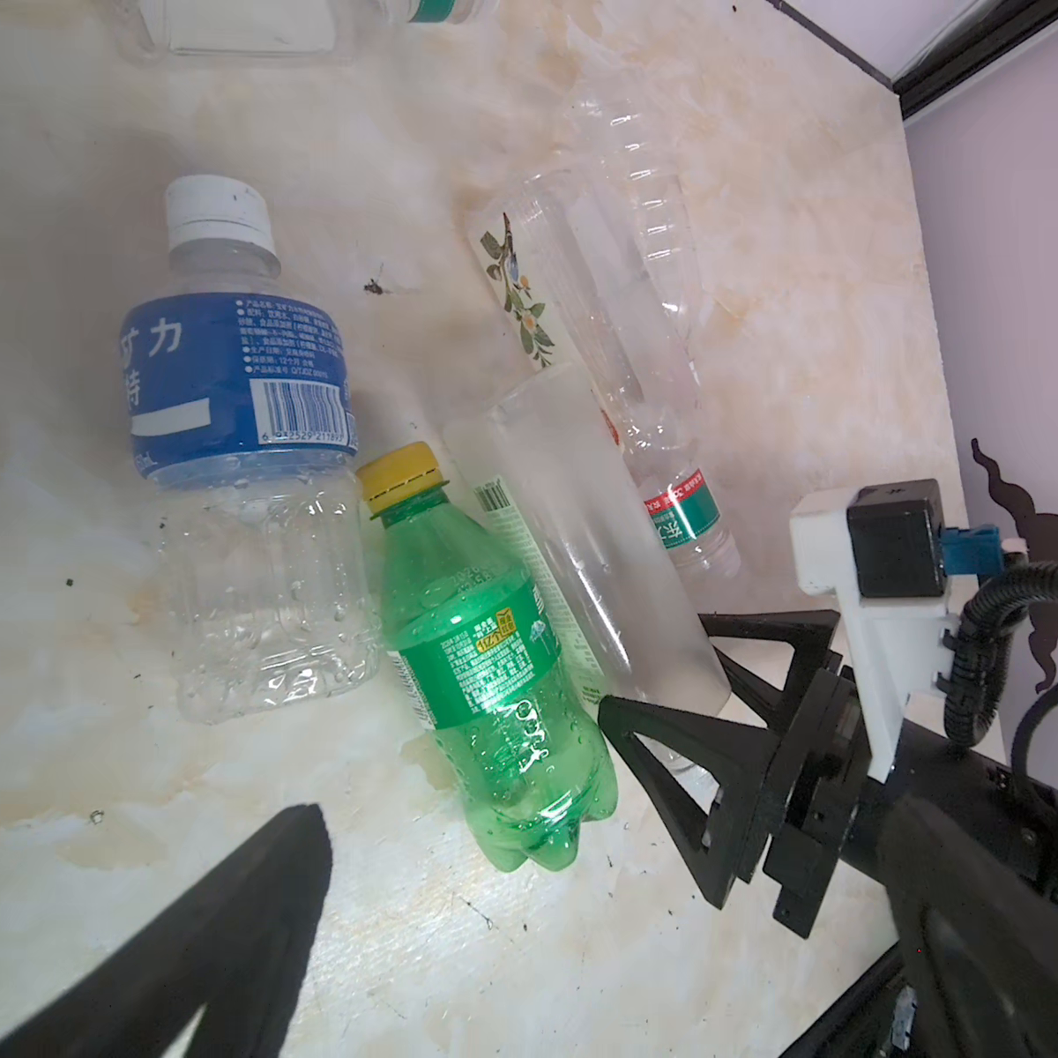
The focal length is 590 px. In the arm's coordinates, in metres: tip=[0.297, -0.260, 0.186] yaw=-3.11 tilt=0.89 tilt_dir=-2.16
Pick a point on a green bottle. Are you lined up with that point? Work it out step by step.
Green bottle: pixel (465, 626)
Spot straight below the gripper: (334, 724)
Error right in the picture ~ 0.027 m
Error up in the picture ~ 0.035 m
Picture right, in the arm's axes = (cos(yaw), sin(yaw)) = (cos(-3.11), sin(-3.11)) = (-1.000, -0.032)
Picture up, in the arm's axes = (-sin(yaw), cos(yaw)) = (0.032, -1.000)
Move = error right * picture right + error up * picture up = 0.027 * (-1.000, -0.032) + 0.035 * (0.032, -1.000) = (-0.026, -0.036) m
New position = tip + move = (0.297, -0.260) + (-0.026, -0.036) = (0.271, -0.296) m
Distance to move = sqrt((-0.026)**2 + (-0.036)**2) = 0.044 m
Lined up (within 0.02 m)? 0.044 >= 0.02, so no
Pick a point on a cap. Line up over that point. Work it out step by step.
Cap: pixel (218, 207)
Spot straight below the gripper: (334, 724)
Error right in the picture ~ -0.061 m
Error up in the picture ~ 0.158 m
Picture right, in the arm's axes = (cos(yaw), sin(yaw)) = (cos(-3.11), sin(-3.11)) = (-1.000, -0.032)
Picture up, in the arm's axes = (-sin(yaw), cos(yaw)) = (0.032, -1.000)
Move = error right * picture right + error up * picture up = -0.061 * (-1.000, -0.032) + 0.158 * (0.032, -1.000) = (0.066, -0.156) m
New position = tip + move = (0.297, -0.260) + (0.066, -0.156) = (0.363, -0.416) m
Distance to move = sqrt(0.066**2 + (-0.156)**2) = 0.169 m
Lined up to begin with (within 0.02 m)? 0.169 >= 0.02, so no
